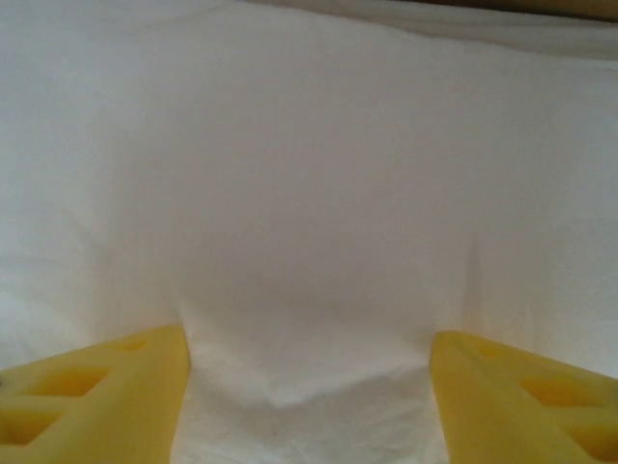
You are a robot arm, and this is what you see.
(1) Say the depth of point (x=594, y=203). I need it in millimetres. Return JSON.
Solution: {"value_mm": 92}
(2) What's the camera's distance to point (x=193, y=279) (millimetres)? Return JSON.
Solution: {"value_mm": 95}
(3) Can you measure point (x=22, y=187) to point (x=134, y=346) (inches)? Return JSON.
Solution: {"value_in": 2}
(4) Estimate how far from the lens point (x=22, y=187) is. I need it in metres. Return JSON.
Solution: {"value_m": 0.09}
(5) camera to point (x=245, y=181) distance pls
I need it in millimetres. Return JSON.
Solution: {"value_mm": 91}
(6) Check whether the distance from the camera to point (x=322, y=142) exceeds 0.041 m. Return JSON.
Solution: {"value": true}
